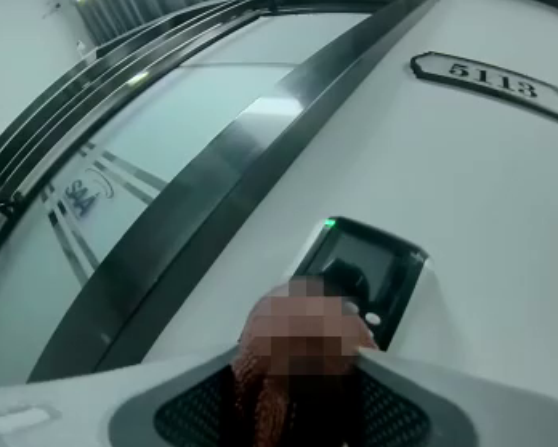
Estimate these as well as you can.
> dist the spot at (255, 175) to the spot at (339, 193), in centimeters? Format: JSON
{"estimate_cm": 7.9}
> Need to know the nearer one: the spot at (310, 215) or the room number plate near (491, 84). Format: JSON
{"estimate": "spot at (310, 215)"}
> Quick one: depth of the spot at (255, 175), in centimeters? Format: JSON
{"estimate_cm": 21.7}
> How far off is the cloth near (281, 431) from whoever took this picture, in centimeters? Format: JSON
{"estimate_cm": 7.4}
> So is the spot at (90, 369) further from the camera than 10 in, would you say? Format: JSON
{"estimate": false}
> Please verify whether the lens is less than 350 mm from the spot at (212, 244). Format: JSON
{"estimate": true}
